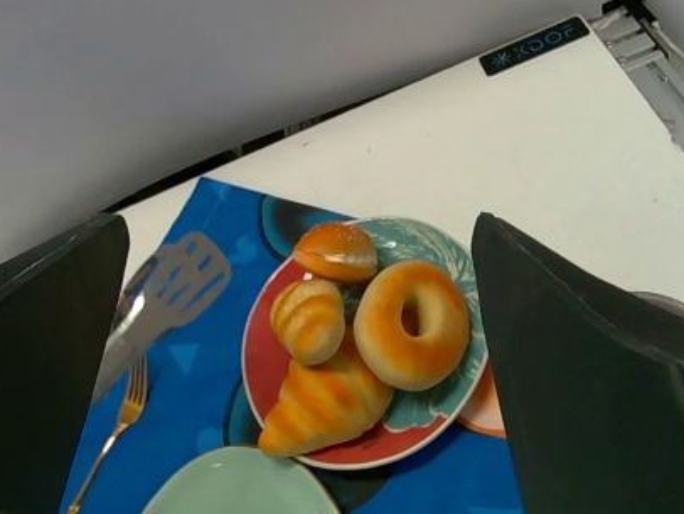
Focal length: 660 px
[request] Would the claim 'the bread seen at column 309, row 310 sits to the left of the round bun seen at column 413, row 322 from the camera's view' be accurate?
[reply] yes
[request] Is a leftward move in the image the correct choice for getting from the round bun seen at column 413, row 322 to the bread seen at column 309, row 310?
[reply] yes
